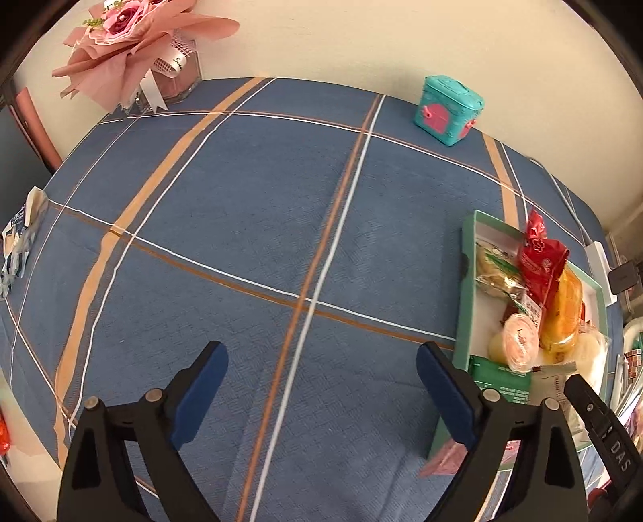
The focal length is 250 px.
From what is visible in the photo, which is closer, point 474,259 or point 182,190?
point 474,259

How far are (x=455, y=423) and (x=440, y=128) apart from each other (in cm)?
35.6

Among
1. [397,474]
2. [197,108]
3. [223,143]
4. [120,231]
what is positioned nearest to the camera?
[397,474]

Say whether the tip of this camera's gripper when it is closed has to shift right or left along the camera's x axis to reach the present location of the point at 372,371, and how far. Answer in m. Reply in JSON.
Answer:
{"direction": "right", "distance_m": 0.039}

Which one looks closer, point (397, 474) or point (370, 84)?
point (397, 474)

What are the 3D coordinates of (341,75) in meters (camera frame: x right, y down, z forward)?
(0.037, -0.352, 0.327)

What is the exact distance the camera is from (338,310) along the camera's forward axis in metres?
0.190

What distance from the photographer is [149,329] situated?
0.565 ft

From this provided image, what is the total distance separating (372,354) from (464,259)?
4.84 inches

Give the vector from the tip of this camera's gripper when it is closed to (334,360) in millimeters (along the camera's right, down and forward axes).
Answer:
(11, 28, 44)

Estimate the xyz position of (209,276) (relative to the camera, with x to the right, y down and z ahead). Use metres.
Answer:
(-0.095, 0.001, 0.195)

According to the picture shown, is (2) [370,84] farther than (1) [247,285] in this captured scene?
Yes

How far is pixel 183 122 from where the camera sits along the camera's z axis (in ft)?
0.944

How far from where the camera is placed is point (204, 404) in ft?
0.256

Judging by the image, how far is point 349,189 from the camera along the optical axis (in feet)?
0.775

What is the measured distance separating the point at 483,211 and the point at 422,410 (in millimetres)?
228

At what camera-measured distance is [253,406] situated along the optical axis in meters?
0.157

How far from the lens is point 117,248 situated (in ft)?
0.650

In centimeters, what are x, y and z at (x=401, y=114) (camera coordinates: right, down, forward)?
(12.7, -25.1, 31.0)

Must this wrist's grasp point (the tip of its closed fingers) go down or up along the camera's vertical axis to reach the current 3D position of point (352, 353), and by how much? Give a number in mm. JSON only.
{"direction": "down", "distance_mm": 23}

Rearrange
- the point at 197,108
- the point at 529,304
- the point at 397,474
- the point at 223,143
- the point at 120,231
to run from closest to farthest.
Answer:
1. the point at 397,474
2. the point at 529,304
3. the point at 120,231
4. the point at 223,143
5. the point at 197,108

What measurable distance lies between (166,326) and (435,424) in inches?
9.21

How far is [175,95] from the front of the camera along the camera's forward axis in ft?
1.032

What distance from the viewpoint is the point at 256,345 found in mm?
176

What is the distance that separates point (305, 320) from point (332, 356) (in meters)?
0.034

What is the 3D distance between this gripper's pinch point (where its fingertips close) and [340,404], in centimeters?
6.8

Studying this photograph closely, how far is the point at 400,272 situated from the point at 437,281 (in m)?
0.036
